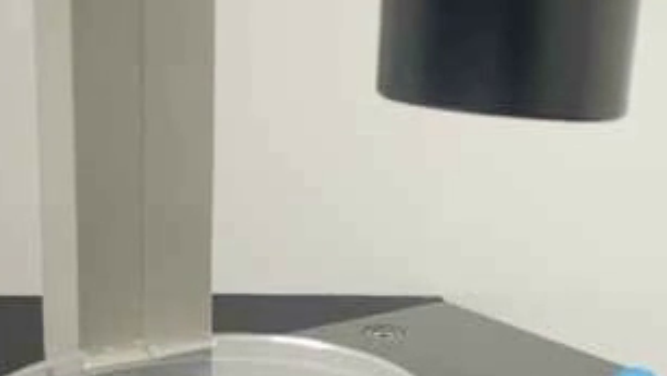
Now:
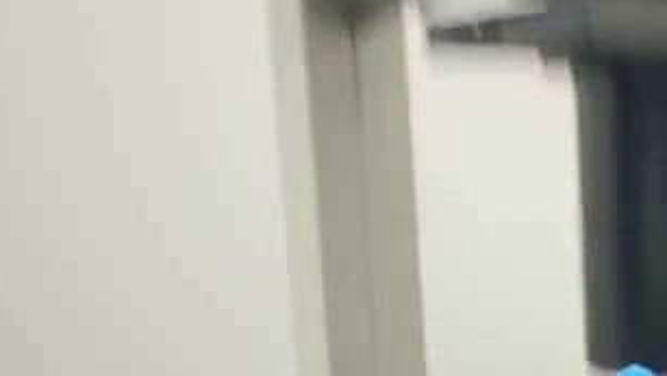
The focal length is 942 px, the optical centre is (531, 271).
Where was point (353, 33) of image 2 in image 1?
out of view
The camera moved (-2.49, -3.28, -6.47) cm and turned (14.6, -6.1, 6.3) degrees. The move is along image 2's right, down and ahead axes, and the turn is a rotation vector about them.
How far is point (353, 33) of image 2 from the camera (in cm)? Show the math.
Match in image 1: out of view, so can't triangulate
Depth ≈ 30.7 cm
